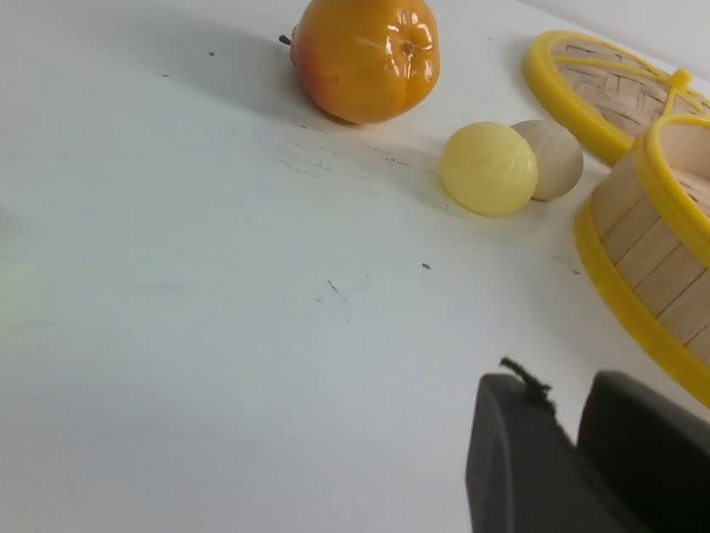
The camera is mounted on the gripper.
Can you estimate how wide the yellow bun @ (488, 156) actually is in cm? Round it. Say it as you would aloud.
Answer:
Five centimetres
